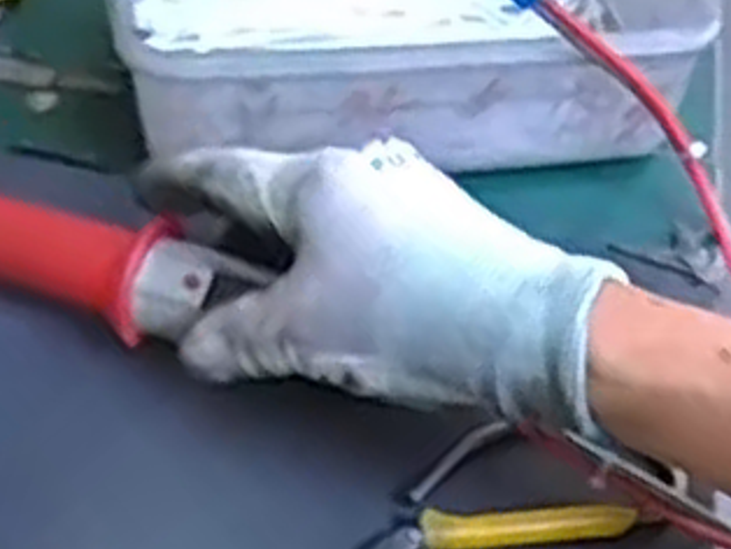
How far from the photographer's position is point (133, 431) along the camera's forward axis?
50.0 centimetres

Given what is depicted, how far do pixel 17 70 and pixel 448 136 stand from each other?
17.9 centimetres

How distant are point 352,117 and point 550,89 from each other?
77mm

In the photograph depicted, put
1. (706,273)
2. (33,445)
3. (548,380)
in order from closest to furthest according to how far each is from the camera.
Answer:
(548,380), (33,445), (706,273)

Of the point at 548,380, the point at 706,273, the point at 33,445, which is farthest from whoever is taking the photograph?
the point at 706,273

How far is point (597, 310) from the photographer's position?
0.41m

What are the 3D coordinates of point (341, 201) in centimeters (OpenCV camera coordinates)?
(-0.7, -2.1, 44.2)

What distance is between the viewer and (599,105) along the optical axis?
23.02 inches

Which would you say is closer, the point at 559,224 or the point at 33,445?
the point at 33,445

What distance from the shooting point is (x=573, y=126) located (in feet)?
1.94

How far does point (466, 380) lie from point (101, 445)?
0.13 meters

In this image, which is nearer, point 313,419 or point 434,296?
point 434,296

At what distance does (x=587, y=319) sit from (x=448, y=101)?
0.17 metres

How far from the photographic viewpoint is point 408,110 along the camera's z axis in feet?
1.86

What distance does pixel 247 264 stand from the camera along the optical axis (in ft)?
1.66

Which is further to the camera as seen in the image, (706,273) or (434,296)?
(706,273)

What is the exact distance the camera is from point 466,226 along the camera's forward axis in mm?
452

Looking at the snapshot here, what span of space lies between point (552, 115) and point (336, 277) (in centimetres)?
18.1

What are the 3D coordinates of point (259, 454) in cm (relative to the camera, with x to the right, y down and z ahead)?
(-3.4, 5.8, 50.0)

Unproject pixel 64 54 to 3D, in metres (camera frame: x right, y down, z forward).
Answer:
(-0.123, -0.090, 0.650)

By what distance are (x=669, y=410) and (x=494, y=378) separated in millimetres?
49

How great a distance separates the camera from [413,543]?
0.47m

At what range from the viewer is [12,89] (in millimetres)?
623
